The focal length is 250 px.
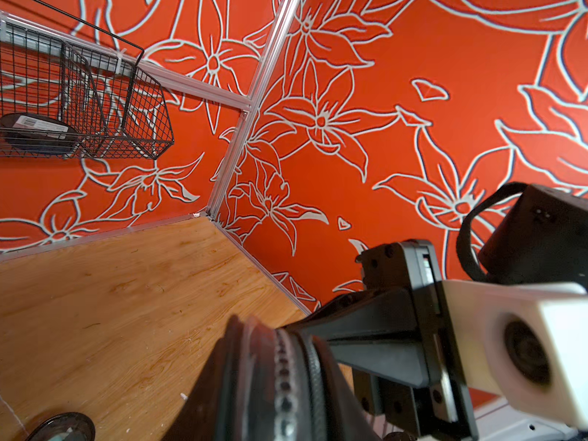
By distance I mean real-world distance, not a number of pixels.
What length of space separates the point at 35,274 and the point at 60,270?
3.7cm

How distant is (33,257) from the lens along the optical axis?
0.469 meters

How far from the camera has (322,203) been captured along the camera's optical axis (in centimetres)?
75.1

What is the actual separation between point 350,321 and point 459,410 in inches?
2.79

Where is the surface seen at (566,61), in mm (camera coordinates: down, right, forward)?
(-275, 500, 483)

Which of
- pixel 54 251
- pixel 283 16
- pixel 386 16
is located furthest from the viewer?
pixel 283 16

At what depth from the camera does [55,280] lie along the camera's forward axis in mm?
459

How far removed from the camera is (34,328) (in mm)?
388

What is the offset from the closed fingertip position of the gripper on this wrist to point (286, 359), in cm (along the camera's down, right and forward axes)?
(-0.8, 0.4, -1.9)

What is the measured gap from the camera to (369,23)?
2.016ft

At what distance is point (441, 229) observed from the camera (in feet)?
2.048

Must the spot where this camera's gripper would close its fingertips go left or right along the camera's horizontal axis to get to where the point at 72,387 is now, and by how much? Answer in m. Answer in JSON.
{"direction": "left", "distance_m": 0.332}

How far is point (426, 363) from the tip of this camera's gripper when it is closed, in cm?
9.1

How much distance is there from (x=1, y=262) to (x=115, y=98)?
0.364 metres

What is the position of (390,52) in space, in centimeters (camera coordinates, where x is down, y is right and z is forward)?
(-38.2, 23.2, 60.5)

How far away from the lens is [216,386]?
68mm

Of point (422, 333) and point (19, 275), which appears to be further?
point (19, 275)

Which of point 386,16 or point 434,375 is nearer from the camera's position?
point 434,375

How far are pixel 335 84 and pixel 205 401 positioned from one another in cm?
73.8

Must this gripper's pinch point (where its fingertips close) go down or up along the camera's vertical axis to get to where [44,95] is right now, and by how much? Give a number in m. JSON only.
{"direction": "up", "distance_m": 0.240}

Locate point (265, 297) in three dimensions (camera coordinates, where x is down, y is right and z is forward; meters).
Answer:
(0.205, -0.085, 0.709)

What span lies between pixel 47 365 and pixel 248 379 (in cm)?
50.2

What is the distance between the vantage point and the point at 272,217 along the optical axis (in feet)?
2.761

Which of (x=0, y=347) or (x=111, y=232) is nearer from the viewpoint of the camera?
(x=0, y=347)

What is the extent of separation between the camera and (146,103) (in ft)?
1.711

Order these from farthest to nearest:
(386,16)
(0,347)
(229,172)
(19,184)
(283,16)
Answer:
(229,172)
(283,16)
(386,16)
(19,184)
(0,347)

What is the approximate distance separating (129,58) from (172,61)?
106 millimetres
